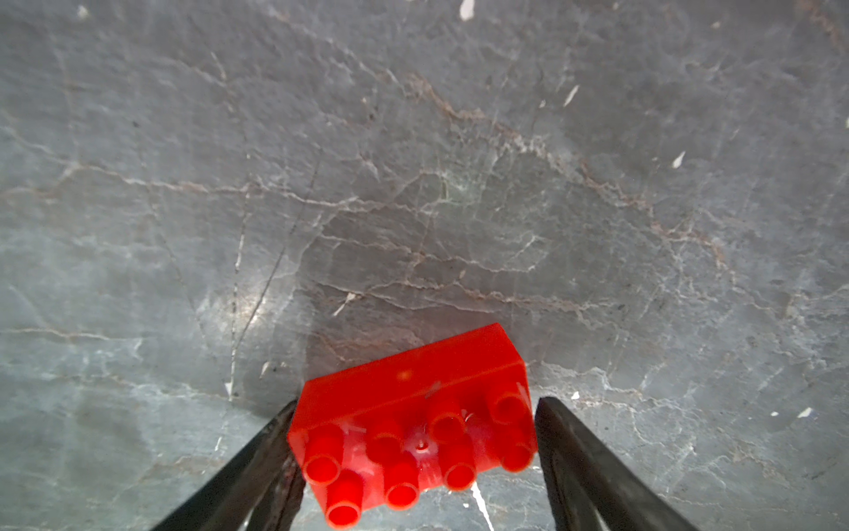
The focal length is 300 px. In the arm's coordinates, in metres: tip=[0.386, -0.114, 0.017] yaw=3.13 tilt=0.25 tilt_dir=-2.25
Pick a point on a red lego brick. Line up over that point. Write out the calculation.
Red lego brick: at (409, 382)
Where the gripper would land: (424, 424)
Error right in the picture ≈ -0.005 m
Error up in the picture ≈ 0.023 m
Picture right, in the arm's axes = (cos(yaw), sin(yaw)) = (cos(3.13), sin(3.13)) = (-1.000, 0.012)
Picture up, in the arm's axes = (-sin(yaw), cos(yaw)) = (-0.012, -1.000)
Move = error right * picture right + error up * picture up = -0.005 * (-1.000, 0.012) + 0.023 * (-0.012, -1.000) = (0.005, -0.023) m
Target = tip + move = (0.386, -0.114) + (0.005, -0.023) = (0.391, -0.137) m
Length of the move = sqrt(0.005^2 + (-0.023)^2) = 0.024 m
Lined up before moving (within 0.02 m)? 0.024 >= 0.02, so no
